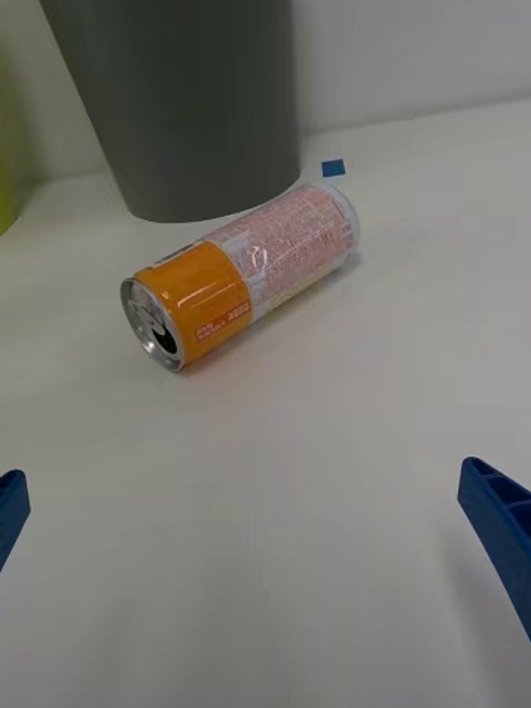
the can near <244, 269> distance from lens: 11.3 in
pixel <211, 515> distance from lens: 8.8 in
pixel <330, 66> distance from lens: 21.4 in
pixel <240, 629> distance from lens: 7.4 in
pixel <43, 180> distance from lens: 23.8 in
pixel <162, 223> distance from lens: 18.0 in
